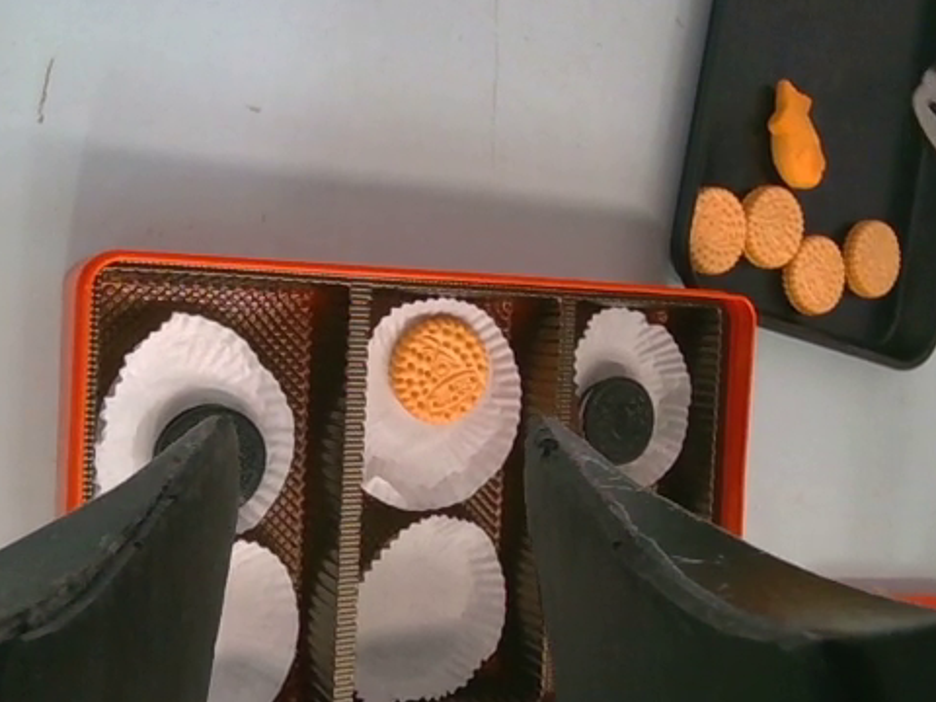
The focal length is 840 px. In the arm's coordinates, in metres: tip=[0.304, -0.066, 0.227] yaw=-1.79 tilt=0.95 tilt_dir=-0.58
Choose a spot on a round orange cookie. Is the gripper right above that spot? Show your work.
Round orange cookie: pixel (437, 359)
Spot straight below the gripper: (157, 374)
Gap right in the picture ≈ 0.125 m
Gap up in the picture ≈ 0.002 m
Picture right, in the arm's axes = (cos(yaw), sin(yaw)) = (cos(-1.79), sin(-1.79)) = (-0.217, -0.976)
Picture up, in the arm's axes = (-sin(yaw), cos(yaw)) = (0.976, -0.217)
Move = gap right × picture right + gap up × picture up = 0.125 × (-0.217, -0.976) + 0.002 × (0.976, -0.217) = (-0.025, -0.122) m
New position = tip + move = (0.304, -0.066) + (-0.025, -0.122) = (0.279, -0.188) m
Length of the move = √((-0.025)² + (-0.122)²) = 0.125 m
Lined up (within 0.02 m)? 0.125 ≥ 0.02, so no
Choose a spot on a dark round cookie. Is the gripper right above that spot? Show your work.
Dark round cookie: pixel (617, 408)
Spot straight below the gripper: (157, 374)
Gap right in the picture ≈ 0.232 m
Gap up in the picture ≈ -0.025 m
Picture right, in the arm's axes = (cos(yaw), sin(yaw)) = (cos(-1.79), sin(-1.79)) = (-0.217, -0.976)
Picture up, in the arm's axes = (-sin(yaw), cos(yaw)) = (0.976, -0.217)
Move = gap right × picture right + gap up × picture up = 0.232 × (-0.217, -0.976) + (-0.025) × (0.976, -0.217) = (-0.075, -0.221) m
New position = tip + move = (0.304, -0.066) + (-0.075, -0.221) = (0.229, -0.287) m
Length of the move = √((-0.075)² + (-0.221)²) = 0.233 m
Lined up (within 0.02 m)? 0.233 ≥ 0.02, so no
